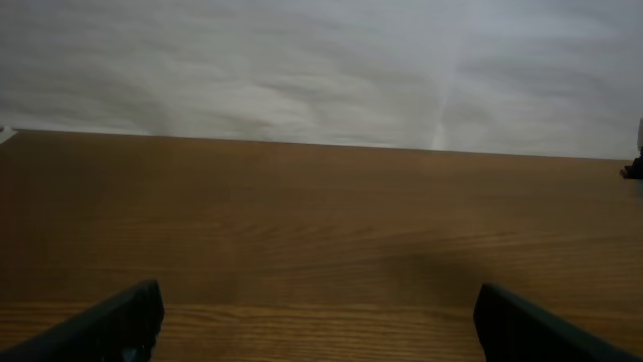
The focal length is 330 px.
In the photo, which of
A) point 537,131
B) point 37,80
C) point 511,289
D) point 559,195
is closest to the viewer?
point 511,289

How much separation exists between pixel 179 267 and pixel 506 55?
0.626 metres

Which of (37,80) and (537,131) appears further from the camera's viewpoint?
(537,131)

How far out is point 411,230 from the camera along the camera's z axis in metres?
0.423

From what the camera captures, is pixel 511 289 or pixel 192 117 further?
pixel 192 117

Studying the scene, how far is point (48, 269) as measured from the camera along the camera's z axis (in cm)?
32.9

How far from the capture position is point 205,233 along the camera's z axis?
1.287 feet

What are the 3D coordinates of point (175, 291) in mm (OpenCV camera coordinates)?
(-136, 107, 317)

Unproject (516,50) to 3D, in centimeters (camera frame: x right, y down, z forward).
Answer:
(36.0, -23.3, 57.3)

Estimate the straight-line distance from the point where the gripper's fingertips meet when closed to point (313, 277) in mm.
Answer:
256

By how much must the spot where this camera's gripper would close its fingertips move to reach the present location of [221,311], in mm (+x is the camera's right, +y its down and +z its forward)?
(-86, 84, 204)

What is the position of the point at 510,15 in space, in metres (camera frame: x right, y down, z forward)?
(0.332, -0.281, 0.545)

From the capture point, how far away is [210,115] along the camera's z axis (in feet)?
2.033

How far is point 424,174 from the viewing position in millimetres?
568

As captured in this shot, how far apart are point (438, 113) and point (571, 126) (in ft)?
0.903

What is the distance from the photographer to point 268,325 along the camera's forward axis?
29.1 centimetres

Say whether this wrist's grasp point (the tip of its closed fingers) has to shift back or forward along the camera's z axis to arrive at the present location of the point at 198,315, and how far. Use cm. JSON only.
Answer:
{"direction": "forward", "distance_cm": 19.8}

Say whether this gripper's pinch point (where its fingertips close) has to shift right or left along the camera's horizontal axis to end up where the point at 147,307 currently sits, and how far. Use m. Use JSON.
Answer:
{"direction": "left", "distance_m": 0.048}

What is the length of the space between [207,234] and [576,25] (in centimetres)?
68.6

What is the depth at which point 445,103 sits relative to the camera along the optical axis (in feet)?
2.029

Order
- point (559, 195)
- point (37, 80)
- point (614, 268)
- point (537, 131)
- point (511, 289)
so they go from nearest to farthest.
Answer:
point (511, 289)
point (614, 268)
point (559, 195)
point (37, 80)
point (537, 131)

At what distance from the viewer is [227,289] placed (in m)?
0.323

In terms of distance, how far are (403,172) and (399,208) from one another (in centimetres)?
11.7

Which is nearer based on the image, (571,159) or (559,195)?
(559,195)

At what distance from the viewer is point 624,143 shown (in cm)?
66.7

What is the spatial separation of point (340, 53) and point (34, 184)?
1.679 feet

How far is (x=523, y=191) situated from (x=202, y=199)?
0.509 meters
